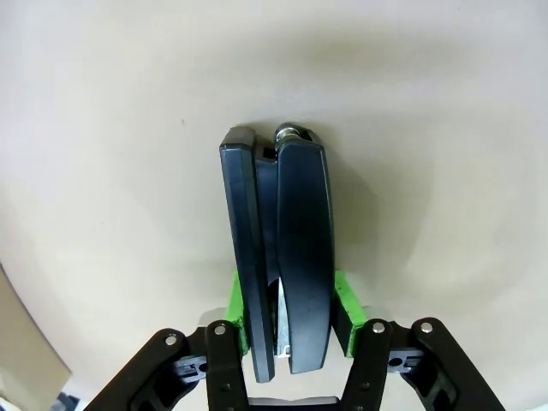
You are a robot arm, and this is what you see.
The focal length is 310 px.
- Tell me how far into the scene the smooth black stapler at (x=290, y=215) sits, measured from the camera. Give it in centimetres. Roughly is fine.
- 10 centimetres
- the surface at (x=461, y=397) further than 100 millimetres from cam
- no
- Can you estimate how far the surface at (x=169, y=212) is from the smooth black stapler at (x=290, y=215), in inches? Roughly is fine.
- 3 inches
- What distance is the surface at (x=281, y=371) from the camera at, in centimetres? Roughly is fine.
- 19 centimetres
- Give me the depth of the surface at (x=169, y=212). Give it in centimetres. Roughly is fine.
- 15 centimetres
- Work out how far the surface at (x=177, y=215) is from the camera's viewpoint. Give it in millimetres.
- 146 millimetres
